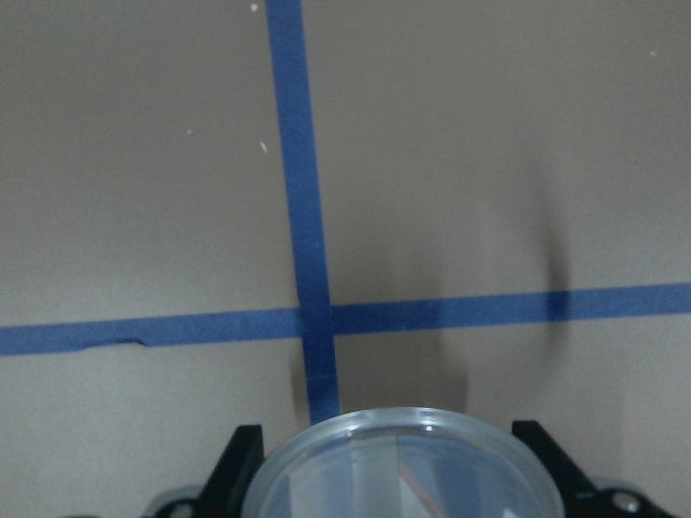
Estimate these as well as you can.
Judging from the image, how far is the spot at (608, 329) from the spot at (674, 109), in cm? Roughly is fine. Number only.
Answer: 7
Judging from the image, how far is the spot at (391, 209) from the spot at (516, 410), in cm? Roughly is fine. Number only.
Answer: 8
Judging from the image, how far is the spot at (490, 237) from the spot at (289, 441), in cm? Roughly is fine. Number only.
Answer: 8
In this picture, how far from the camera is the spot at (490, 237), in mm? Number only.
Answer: 148
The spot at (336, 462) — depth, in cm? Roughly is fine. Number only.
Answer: 14
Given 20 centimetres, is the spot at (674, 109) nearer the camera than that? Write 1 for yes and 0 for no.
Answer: 1
